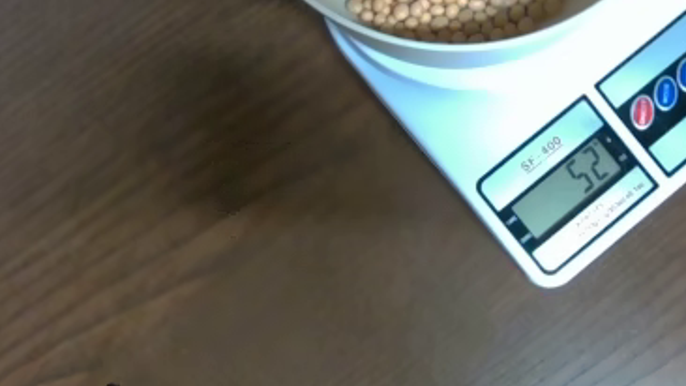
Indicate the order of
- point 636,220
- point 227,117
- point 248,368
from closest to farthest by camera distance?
point 636,220 → point 248,368 → point 227,117

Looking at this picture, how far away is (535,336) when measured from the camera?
11.10 inches

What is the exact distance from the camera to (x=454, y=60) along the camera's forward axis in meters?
0.23

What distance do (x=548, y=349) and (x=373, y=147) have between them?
0.433 feet

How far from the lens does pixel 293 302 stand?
305 millimetres

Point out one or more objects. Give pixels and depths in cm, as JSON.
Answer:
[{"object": "scale", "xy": [615, 162], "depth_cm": 27.2}]

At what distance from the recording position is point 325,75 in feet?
1.06

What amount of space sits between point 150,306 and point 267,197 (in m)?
0.08

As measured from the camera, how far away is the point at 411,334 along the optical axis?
11.51 inches

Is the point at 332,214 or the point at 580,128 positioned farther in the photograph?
the point at 332,214

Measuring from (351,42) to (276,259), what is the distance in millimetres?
112

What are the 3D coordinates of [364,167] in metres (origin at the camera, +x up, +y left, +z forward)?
(0.013, -0.012, 0.310)

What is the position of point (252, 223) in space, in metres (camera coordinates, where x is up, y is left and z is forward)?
(-0.016, 0.044, 0.315)

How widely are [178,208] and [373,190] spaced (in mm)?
99

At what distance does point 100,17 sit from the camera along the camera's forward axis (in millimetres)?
349

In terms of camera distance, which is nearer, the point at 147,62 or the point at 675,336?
the point at 675,336

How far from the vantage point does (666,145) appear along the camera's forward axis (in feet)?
0.89

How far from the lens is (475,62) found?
0.752 ft
